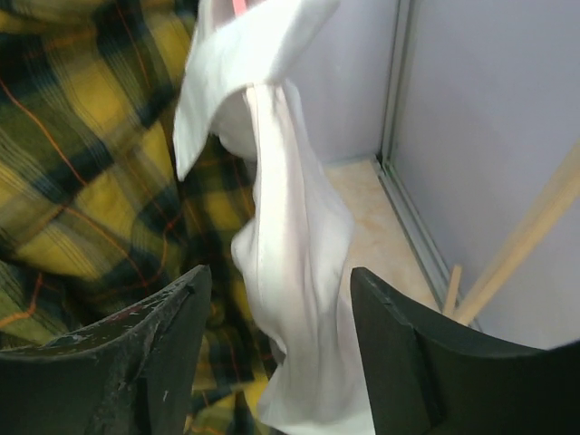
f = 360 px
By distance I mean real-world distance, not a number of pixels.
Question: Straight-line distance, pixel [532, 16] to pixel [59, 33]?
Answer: 16.5 inches

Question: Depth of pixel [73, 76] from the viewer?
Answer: 11.1 inches

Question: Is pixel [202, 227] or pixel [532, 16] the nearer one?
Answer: pixel [532, 16]

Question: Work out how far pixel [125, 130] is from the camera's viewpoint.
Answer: 13.0 inches

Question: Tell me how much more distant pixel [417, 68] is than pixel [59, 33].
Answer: 13.2 inches

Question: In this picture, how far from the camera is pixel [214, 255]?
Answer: 18.8 inches

